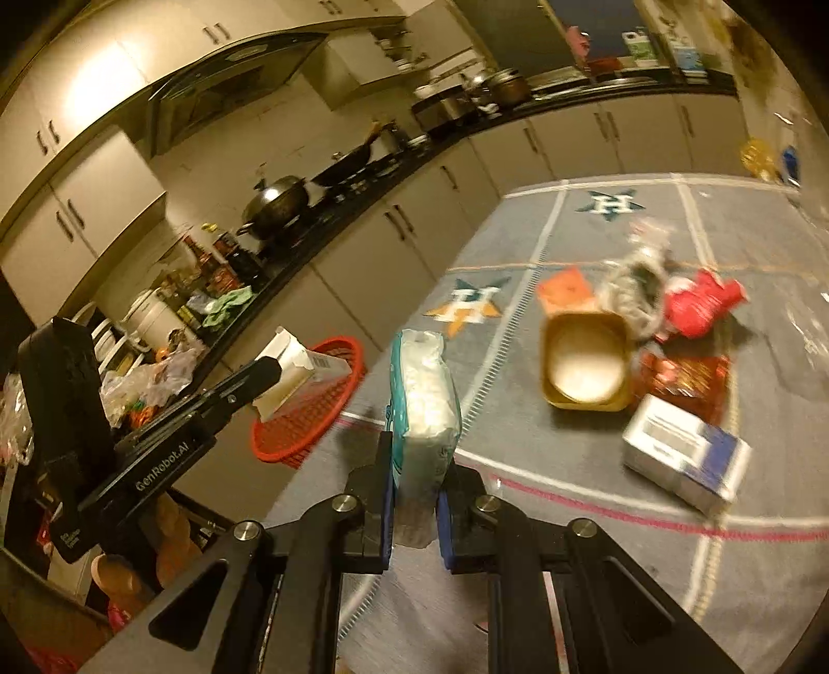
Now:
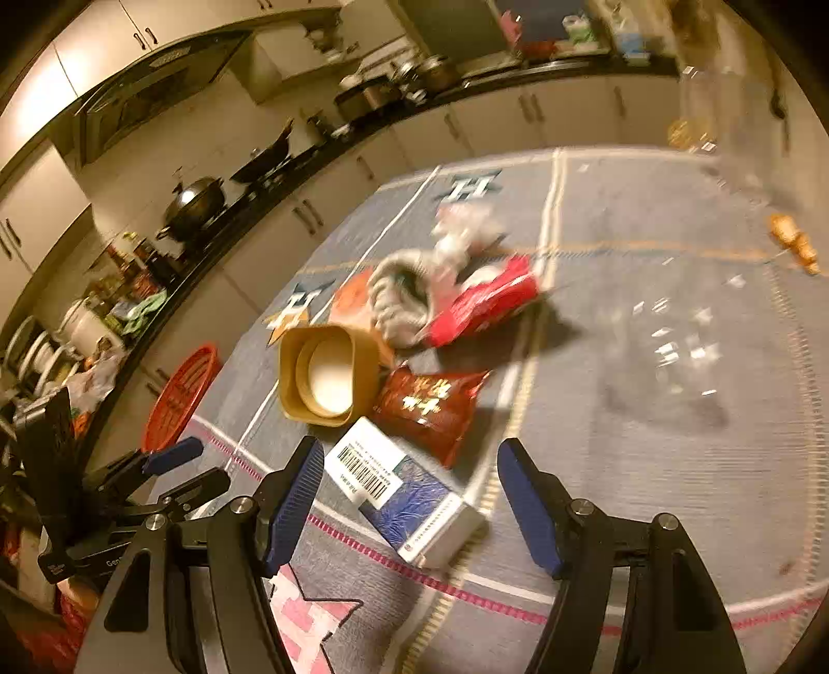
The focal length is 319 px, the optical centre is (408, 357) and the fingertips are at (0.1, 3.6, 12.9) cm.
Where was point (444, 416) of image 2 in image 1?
[713, 392]
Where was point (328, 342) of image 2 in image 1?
[580, 330]
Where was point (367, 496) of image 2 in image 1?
[684, 458]
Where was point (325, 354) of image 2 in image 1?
[574, 342]
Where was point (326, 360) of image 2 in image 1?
[577, 348]
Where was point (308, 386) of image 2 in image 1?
[556, 373]
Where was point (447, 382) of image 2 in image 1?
[705, 366]
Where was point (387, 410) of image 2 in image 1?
[665, 390]
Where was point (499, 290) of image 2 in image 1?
[721, 295]
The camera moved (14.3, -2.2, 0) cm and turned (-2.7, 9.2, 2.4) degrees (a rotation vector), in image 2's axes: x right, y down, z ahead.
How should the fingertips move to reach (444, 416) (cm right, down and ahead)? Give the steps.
Match in image 1: (713, 392)
Lens distortion: too large to triangulate
Depth by eye ≈ 15.2 cm
Right of the camera = (x - centre x) * depth / focal length = (444 - 408) * 15.2 / 319 = 1.7 cm
Down from the camera = (y - centre y) * depth / focal length = (416 - 357) * 15.2 / 319 = 2.8 cm
From the fingertips = (right, down, depth) - fingertips = (1.7, 2.8, 15.2) - (0.1, 3.6, 12.9) = (1.6, -0.8, 2.3) cm
Would the fingertips close on that exact spot? no
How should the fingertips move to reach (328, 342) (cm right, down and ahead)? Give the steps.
Match in image 1: (580, 330)
Lens distortion: too large to triangulate
Depth by eye ≈ 21.3 cm
Right of the camera ≈ -5.5 cm
Down from the camera ≈ -1.1 cm
From the fingertips = (right, down, depth) - fingertips = (-5.5, -1.1, 21.3) - (0.1, 3.6, 12.9) = (-5.6, -4.7, 8.4) cm
Would the fingertips close on that exact spot? no
